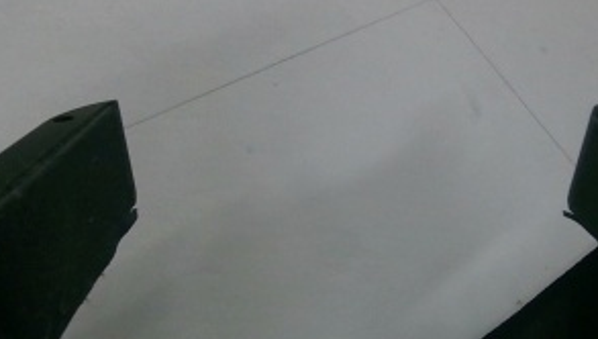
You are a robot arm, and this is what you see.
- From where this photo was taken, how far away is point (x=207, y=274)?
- About 12.4 centimeters.
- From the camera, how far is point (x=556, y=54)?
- About 16.9 centimeters.
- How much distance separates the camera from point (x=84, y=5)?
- About 15.5 centimeters.
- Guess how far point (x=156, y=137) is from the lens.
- About 13.8 centimeters.
